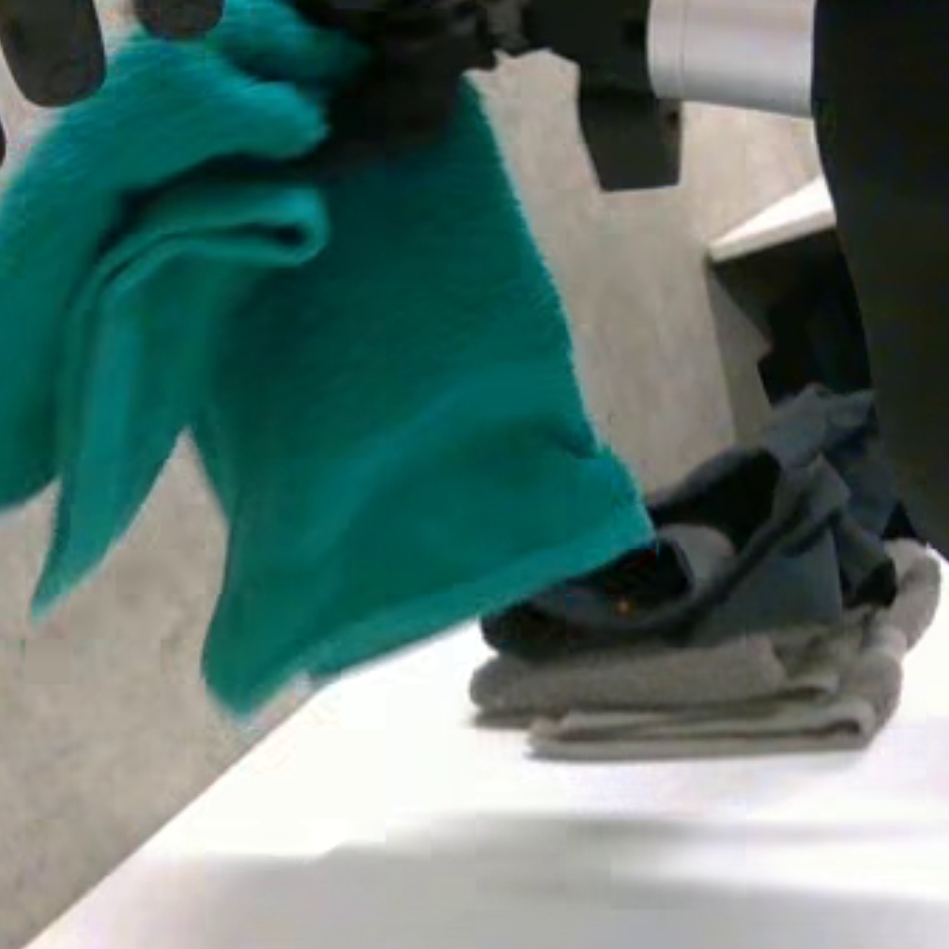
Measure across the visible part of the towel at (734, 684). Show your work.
True span ~ 22.8 cm
Edge pixels: (529, 744), (922, 631)
Apparent span = sqrt((922 - 529)**2 + (744 - 631)**2) = 409 px
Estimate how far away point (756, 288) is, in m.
1.856
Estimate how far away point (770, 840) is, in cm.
49.3
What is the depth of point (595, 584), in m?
0.623
